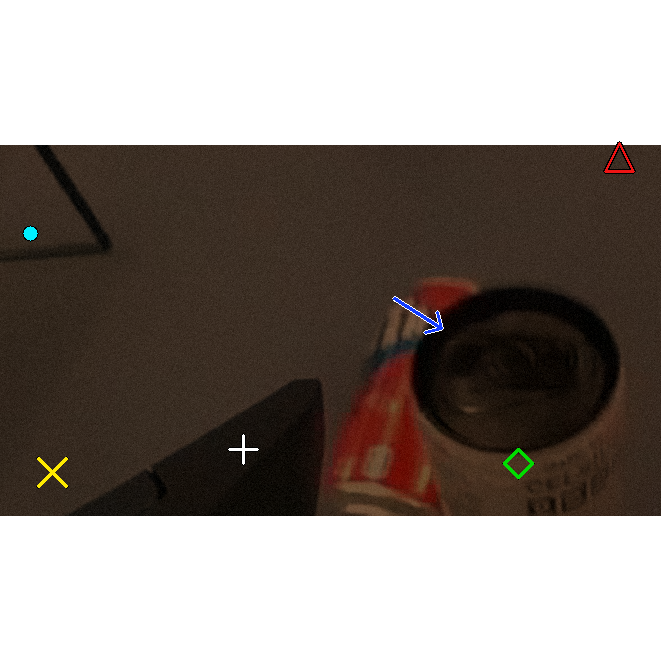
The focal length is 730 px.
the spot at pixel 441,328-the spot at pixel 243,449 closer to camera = the spot at pixel 243,449
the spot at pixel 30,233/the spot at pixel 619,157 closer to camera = the spot at pixel 619,157
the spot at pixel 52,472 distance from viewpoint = 39.8 cm
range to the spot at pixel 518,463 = 16.8 cm
